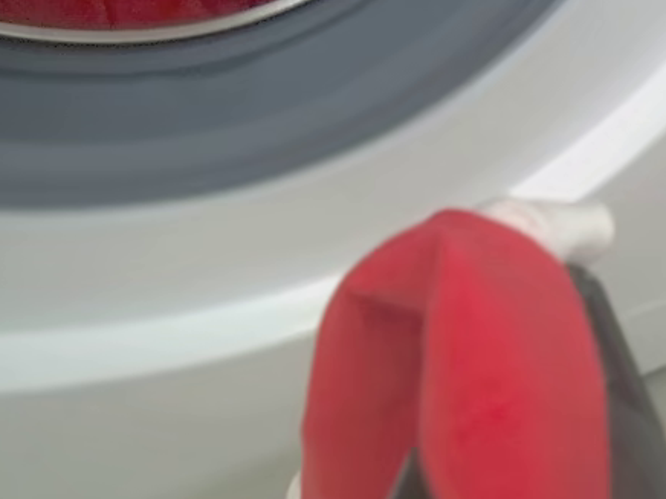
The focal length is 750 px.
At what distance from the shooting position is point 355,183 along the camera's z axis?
0.331 m

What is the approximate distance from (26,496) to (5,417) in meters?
0.081

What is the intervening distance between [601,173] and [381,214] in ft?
0.331

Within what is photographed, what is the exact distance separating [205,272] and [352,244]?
6.2 centimetres

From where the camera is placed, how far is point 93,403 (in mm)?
378

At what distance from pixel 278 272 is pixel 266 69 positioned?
0.310 feet

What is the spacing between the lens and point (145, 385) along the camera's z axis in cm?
37.4

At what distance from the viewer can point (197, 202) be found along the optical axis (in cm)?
32.1

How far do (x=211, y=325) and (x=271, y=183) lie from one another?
0.077 metres

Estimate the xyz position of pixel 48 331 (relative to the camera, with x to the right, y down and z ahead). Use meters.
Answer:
(-0.111, 0.034, 0.352)

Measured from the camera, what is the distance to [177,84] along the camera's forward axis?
1.005 ft

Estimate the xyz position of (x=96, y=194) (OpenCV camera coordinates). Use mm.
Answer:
(-82, -20, 309)

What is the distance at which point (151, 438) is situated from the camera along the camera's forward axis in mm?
416

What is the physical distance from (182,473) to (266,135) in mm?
235

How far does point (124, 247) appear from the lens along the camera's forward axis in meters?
0.333

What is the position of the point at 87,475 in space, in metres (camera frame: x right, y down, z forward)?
(-0.118, 0.114, 0.429)

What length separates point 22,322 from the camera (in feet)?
1.136

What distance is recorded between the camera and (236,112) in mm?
296
